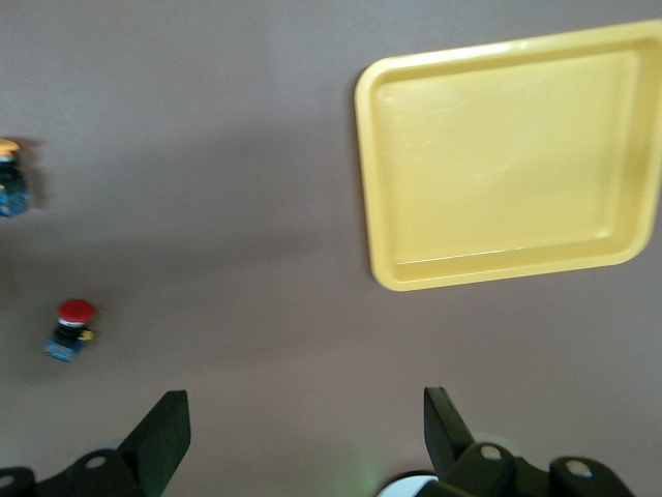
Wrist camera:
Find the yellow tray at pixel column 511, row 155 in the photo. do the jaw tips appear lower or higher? Lower.
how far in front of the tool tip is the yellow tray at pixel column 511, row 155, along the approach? 31.2 centimetres.
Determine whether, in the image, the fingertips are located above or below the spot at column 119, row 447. Above.
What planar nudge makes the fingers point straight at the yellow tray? 22.0 centimetres right / 13.3 centimetres up.
